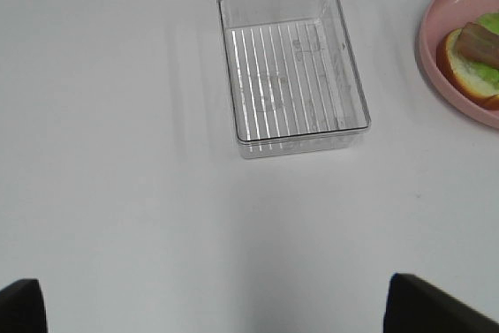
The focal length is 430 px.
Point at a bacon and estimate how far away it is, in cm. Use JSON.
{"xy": [478, 43], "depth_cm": 46.0}
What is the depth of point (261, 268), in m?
0.430
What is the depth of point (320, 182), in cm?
45.9
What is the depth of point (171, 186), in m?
0.463
